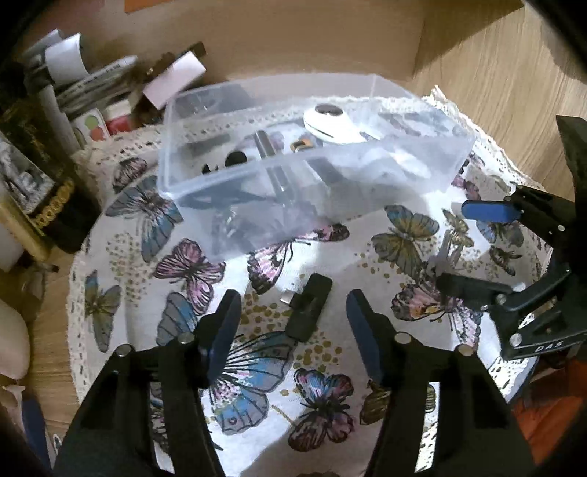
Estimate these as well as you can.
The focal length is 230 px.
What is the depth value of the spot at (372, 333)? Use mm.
~77 millimetres

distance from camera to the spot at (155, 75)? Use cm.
~16.4 centimetres

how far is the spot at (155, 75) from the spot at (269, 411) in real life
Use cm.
~31.5 centimetres

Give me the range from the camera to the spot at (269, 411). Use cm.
~9.7 centimetres

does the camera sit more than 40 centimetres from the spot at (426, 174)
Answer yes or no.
no

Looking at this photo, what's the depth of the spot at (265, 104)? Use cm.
~24.0 centimetres

